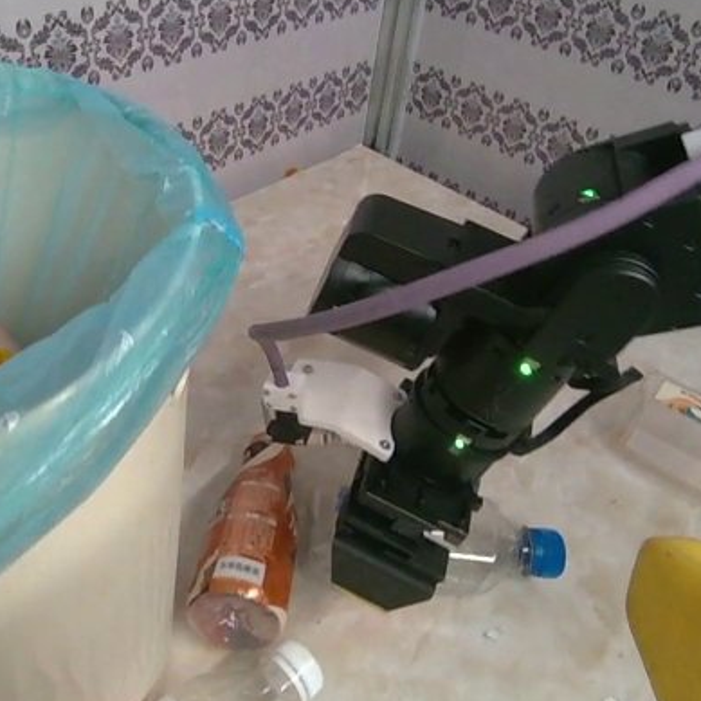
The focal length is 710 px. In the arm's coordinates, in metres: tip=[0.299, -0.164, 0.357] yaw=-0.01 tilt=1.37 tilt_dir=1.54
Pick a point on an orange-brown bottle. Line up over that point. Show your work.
Orange-brown bottle: at (244, 575)
Where the gripper would land: below the image
Error right in the image ~ 0.002 m
Error up in the image ~ 0.167 m
Image right, in the arm's axes = (cos(yaw), sin(yaw)) = (cos(-0.01), sin(-0.01)) = (1.000, -0.010)
Image up, in the arm's axes = (-sin(yaw), cos(yaw)) = (0.010, 1.000)
Move = error right * image right + error up * image up = 0.002 * (1.000, -0.010) + 0.167 * (0.010, 1.000) = (0.004, 0.167) m
Target = tip + move = (0.299, -0.164) + (0.004, 0.167) = (0.303, 0.003) m
Length of the move = sqrt(0.004**2 + 0.167**2) = 0.167 m
Already lined up (within 0.02 m)? 0.167 >= 0.02, so no
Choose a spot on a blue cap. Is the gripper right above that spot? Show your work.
Blue cap: at (545, 543)
Where the gripper would land: below the image
Error right in the image ~ 0.192 m
Error up in the image ~ 0.210 m
Image right, in the arm's axes = (cos(yaw), sin(yaw)) = (cos(-0.01), sin(-0.01)) = (1.000, -0.010)
Image up, in the arm's axes = (-sin(yaw), cos(yaw)) = (0.010, 1.000)
Move = error right * image right + error up * image up = 0.192 * (1.000, -0.010) + 0.210 * (0.010, 1.000) = (0.194, 0.208) m
Target = tip + move = (0.299, -0.164) + (0.194, 0.208) = (0.493, 0.044) m
Length of the move = sqrt(0.194**2 + 0.208**2) = 0.284 m
Lined up (within 0.02 m)? 0.284 >= 0.02, so no
